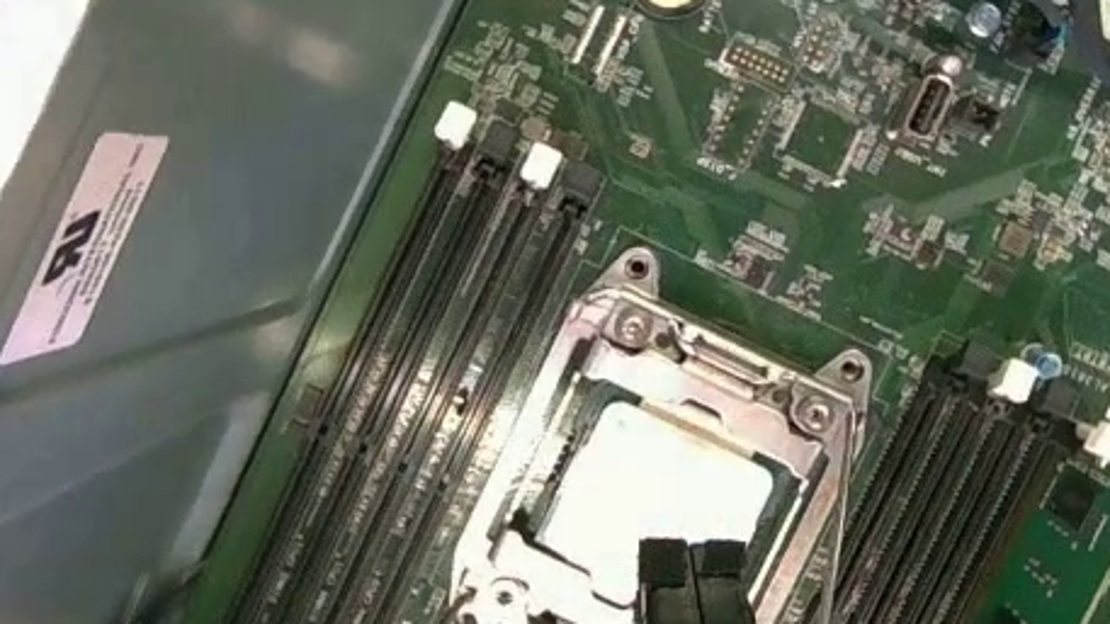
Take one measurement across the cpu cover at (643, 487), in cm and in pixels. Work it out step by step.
True span ≈ 7.5 cm
Opposite edges: (517, 429), (808, 563)
Apparent span = √((808 − 517)² + (563 − 429)²) = 320 px
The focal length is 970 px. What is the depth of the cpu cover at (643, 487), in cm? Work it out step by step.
Distance = focal length × true span ÷ apparent span = 970 × 7.5 ÷ 320 = 22.7 cm
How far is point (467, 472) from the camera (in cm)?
22.6
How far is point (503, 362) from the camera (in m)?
0.225
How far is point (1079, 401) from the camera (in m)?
0.227
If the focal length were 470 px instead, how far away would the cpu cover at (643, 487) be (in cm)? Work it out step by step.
Distance = focal length × true span ÷ apparent span = 470 × 7.5 ÷ 320 = 11.0 cm
